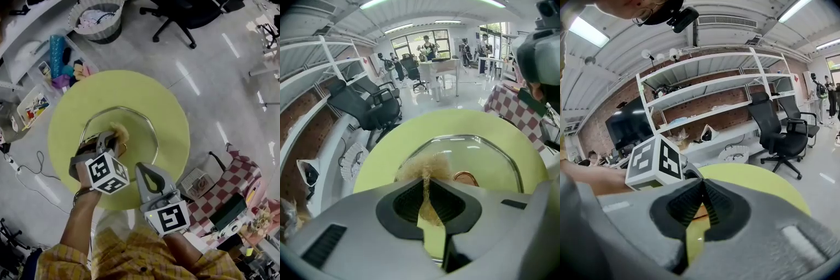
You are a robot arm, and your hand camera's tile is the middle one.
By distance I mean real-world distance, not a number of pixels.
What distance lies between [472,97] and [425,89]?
4.707 feet

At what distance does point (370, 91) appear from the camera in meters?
1.240

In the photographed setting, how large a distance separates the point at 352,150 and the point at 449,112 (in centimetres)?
118.6

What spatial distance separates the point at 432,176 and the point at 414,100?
7.486ft

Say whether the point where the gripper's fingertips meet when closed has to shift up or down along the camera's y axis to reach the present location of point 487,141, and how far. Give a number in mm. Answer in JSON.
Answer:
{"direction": "up", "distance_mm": 46}

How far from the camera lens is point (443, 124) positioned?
0.274 meters

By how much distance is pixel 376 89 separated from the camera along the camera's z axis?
1.413 metres

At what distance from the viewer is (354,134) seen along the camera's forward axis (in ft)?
5.066

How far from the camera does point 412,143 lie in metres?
0.261

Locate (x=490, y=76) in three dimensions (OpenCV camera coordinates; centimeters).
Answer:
(310.9, -287.0, 237.8)

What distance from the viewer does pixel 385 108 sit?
1.105 metres

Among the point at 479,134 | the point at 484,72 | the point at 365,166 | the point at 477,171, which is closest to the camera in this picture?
the point at 477,171

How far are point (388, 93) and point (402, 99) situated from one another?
817 millimetres

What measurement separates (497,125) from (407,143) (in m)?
0.310

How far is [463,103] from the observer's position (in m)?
1.554

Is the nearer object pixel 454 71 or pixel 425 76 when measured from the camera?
pixel 454 71

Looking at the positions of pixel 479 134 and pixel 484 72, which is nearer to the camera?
pixel 479 134

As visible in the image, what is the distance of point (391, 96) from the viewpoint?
138.3cm

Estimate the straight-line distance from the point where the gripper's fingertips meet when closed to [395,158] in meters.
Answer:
0.160

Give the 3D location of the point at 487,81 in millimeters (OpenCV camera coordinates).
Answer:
(2449, -2164, 2105)

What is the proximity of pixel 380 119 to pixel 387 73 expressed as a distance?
3.295 metres

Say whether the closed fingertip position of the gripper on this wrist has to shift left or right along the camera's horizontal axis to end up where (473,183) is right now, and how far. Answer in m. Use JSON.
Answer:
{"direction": "right", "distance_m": 0.060}

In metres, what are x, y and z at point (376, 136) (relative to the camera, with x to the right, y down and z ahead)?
(-0.862, -0.067, 1.526)

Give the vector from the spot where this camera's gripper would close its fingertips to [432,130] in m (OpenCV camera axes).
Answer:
(0.027, -0.081, 0.159)

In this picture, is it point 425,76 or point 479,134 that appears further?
point 425,76

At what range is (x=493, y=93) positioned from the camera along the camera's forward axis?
22.29 inches

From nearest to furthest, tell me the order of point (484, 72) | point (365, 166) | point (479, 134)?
point (479, 134) < point (365, 166) < point (484, 72)
